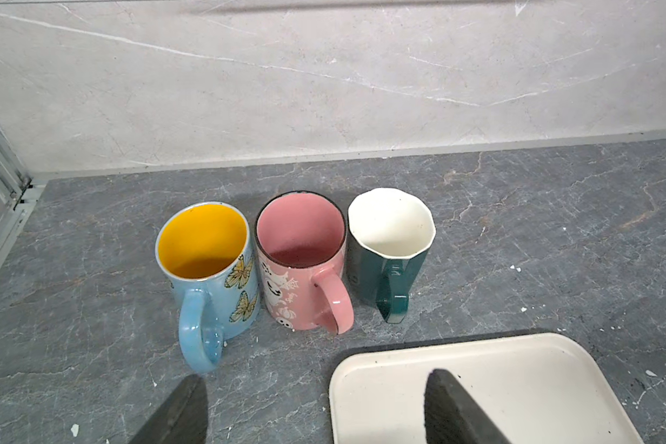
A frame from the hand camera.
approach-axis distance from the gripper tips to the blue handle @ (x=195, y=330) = 0.15 m
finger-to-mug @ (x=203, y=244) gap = 0.31 m
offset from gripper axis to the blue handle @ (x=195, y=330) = Left: 0.10 m / down: 0.14 m
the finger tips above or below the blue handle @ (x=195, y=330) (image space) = Below
